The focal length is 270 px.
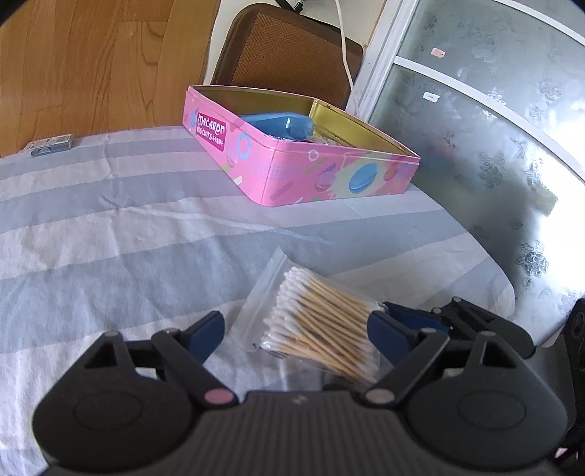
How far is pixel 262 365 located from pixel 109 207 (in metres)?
0.18

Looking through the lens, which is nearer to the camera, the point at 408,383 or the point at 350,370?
the point at 408,383

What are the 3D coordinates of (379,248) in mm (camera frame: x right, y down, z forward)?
(80, -3, 266)

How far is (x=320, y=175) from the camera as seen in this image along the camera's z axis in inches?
10.63

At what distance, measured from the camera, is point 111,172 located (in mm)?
229

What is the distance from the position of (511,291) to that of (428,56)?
51.0cm

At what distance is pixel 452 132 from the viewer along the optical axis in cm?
46.5

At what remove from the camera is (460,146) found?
45.9 centimetres

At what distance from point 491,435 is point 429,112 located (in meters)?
0.61

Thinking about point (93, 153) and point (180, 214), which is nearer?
point (180, 214)

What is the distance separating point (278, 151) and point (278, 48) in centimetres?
35.7

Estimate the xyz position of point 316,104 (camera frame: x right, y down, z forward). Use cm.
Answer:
(3.5, -31.7, 52.9)

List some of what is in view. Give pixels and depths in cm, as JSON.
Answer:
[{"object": "pink macaron tin", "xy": [293, 157], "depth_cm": 23.4}, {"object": "striped grey-and-white cloth", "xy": [110, 234], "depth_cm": 17.0}]

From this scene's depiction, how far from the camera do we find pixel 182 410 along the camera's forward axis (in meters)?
0.05

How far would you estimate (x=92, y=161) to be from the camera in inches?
9.26

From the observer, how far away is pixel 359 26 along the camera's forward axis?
1.563 feet

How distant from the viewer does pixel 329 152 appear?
0.25 m

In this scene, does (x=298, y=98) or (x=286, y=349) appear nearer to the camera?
(x=286, y=349)
